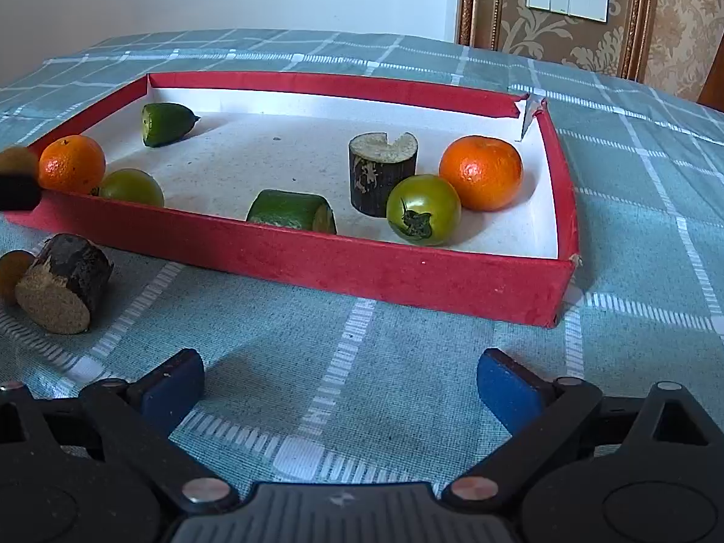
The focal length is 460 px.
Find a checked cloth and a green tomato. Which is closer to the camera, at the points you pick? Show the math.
Checked cloth: at (682, 236), depth ≈ 22.7 cm
Green tomato: at (423, 209), depth ≈ 19.6 cm
Compare the depths: 19.6 < 22.7
Closer: green tomato
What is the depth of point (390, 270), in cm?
17.1
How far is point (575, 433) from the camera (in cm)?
7.0
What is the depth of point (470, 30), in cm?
74.1
